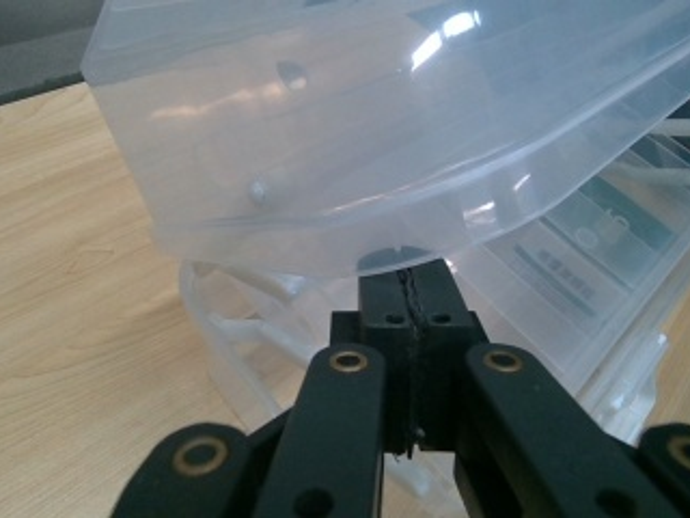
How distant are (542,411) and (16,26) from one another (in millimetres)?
1852

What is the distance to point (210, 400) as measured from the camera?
28.7 centimetres

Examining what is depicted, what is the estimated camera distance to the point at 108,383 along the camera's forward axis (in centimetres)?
28.2

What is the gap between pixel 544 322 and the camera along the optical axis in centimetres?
33.8

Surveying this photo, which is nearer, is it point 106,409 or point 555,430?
point 555,430

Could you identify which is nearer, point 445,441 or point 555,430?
point 555,430

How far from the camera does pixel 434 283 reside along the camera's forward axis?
94mm

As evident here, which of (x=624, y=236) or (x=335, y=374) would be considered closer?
(x=335, y=374)

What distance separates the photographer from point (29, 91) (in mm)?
1276

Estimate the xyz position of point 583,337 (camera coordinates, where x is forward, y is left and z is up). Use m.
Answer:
(0.323, -0.166, -0.055)

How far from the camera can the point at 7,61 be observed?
1318 mm

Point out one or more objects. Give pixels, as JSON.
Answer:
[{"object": "lid", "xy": [343, 130]}]

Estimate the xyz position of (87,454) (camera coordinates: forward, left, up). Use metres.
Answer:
(0.258, 0.143, -0.108)

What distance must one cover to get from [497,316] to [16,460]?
31.2cm

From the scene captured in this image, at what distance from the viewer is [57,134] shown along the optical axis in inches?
15.39

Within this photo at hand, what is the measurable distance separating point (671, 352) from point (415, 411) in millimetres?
383

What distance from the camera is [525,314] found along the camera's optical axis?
34.3 cm

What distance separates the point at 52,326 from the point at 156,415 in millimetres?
91
